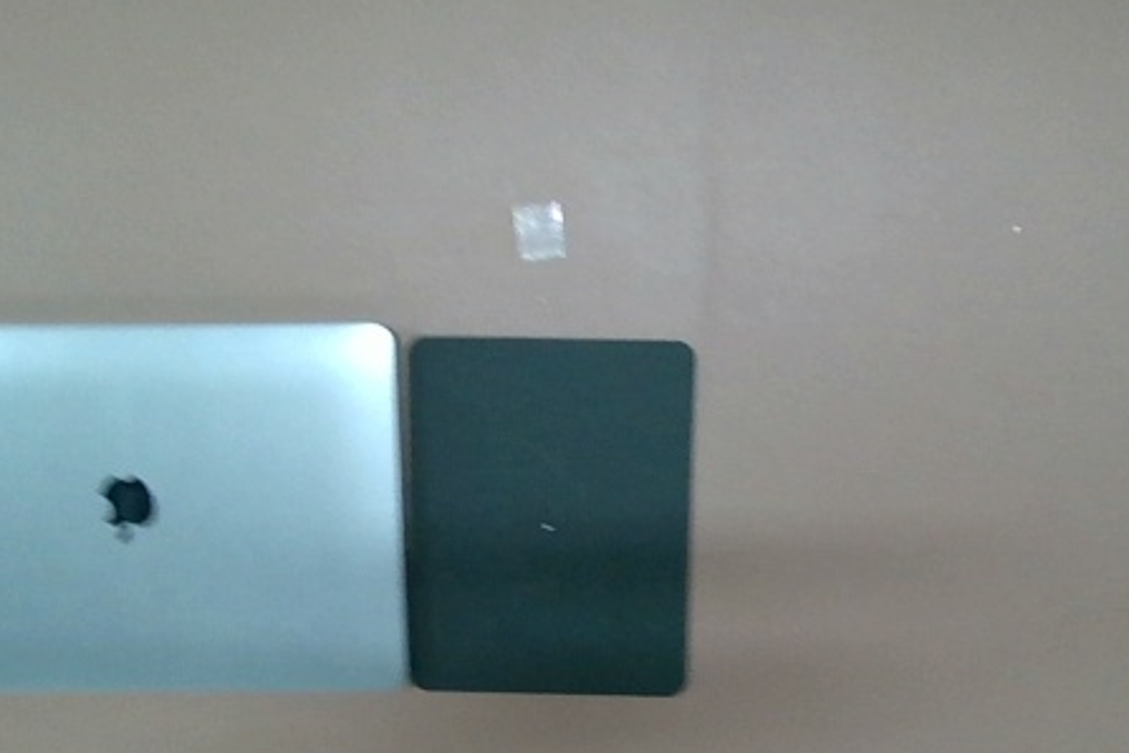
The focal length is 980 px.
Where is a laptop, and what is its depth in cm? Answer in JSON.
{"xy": [119, 509], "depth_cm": 55.4}
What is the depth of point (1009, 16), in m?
0.526
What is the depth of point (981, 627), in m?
0.572
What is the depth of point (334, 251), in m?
0.545
